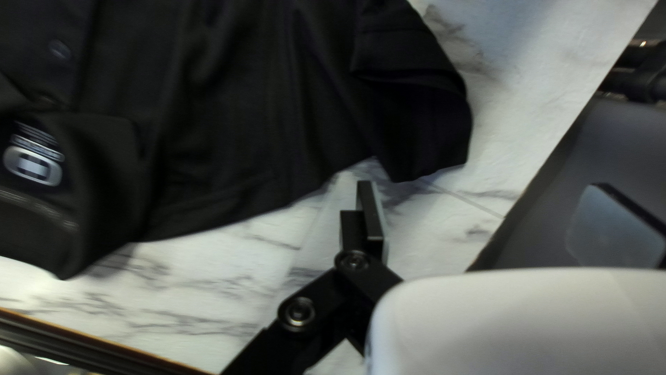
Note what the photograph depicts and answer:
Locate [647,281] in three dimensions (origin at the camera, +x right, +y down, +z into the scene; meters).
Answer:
(0.066, 0.019, 0.075)

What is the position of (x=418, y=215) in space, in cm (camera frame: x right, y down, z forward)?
(8.5, 2.4, 33.3)

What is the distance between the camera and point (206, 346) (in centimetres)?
37.8

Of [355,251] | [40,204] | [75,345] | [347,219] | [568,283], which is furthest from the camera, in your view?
[75,345]

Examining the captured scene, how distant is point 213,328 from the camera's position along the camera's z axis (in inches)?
14.57

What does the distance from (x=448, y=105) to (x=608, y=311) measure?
24.2 centimetres

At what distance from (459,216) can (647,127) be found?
0.527 feet

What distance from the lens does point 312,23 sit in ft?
0.877

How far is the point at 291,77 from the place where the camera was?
281 mm

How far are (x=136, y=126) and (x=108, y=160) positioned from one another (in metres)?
0.035

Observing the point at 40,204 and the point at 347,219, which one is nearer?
the point at 347,219

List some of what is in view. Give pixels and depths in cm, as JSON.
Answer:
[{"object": "sleeve", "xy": [417, 118], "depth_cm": 29.4}]

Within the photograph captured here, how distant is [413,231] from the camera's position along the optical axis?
0.339 meters

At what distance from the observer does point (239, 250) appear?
0.339 meters

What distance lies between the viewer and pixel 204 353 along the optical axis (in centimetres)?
38.1

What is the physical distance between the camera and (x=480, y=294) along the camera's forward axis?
73mm

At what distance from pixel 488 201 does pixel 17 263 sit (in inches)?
16.85

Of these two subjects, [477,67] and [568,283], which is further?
[477,67]
